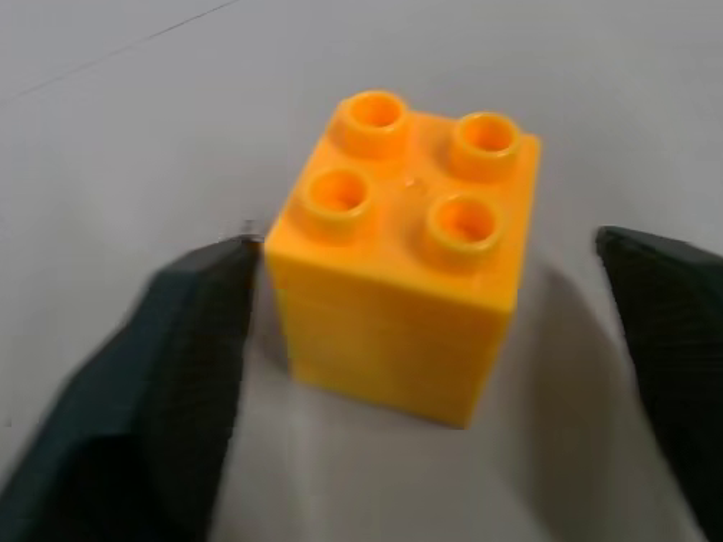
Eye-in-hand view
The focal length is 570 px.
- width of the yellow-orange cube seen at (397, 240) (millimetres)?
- Probably around 34 millimetres.
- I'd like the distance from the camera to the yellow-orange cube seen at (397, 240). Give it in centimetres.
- 7.9 centimetres from the camera.
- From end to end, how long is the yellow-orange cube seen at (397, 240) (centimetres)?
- I'd guess 4.9 centimetres.
